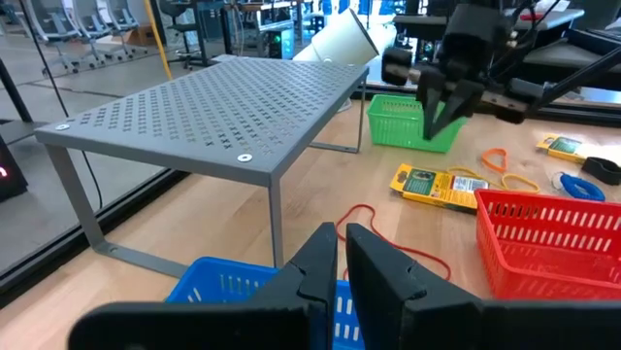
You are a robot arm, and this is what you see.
<question>Does reaching the yellow packet at (438, 185) mean moving the hand left or right?</question>
<answer>Right.</answer>
<question>Along the gripper's pointing direction, how far is the fingertip plane from the yellow packet at (438, 185) (inches)? A rough figure will do.</question>
<answer>11 inches.</answer>
